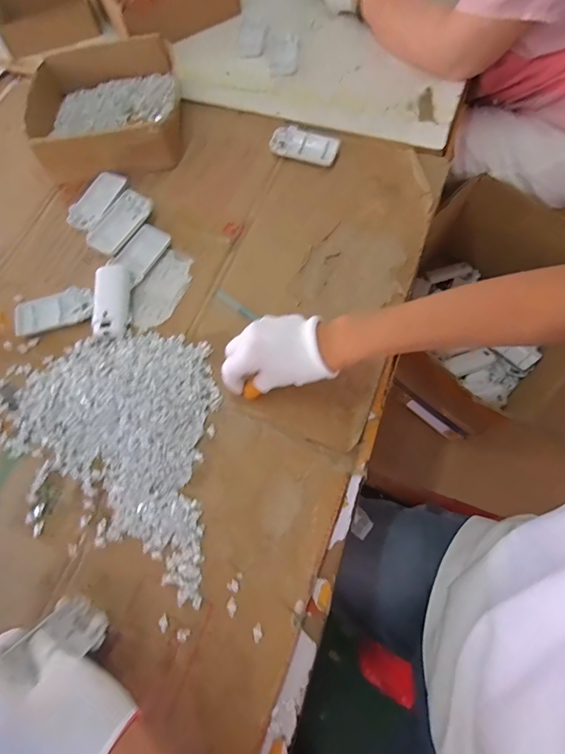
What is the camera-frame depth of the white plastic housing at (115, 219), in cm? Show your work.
Opposite edges: (144, 196), (96, 250)
Actual size across the view ≈ 9.7 cm
Apparent size = √((144 − 96)² + (250 − 196)²) = 72 px
Focal length ≈ 430 px
Distance = focal length × actual size / apparent size = 430 × 9.7 / 72 = 57.9 cm
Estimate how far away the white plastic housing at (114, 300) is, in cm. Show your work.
Opposite edges: (117, 264), (111, 336)
Actual size across the view ≈ 9.0 cm
Apparent size = √((117 − 111)² + (336 − 264)²) = 72 px
Distance = focal length × actual size / apparent size = 430 × 9.0 / 72 = 53.8 cm
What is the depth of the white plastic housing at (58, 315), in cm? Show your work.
Opposite edges: (14, 325), (93, 299)
Actual size across the view ≈ 10.4 cm
Apparent size = √((93 − 14)² + (325 − 299)²) = 83 px
Distance = focal length × actual size / apparent size = 430 × 10.4 / 83 = 53.9 cm
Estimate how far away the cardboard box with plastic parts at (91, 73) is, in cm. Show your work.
Opposite edges: (25, 108), (180, 108)
Actual size across the view ≈ 22.8 cm
Apparent size = 180 − 25 = 155 px
Distance = focal length × actual size / apparent size = 430 × 22.8 / 155 = 63.3 cm
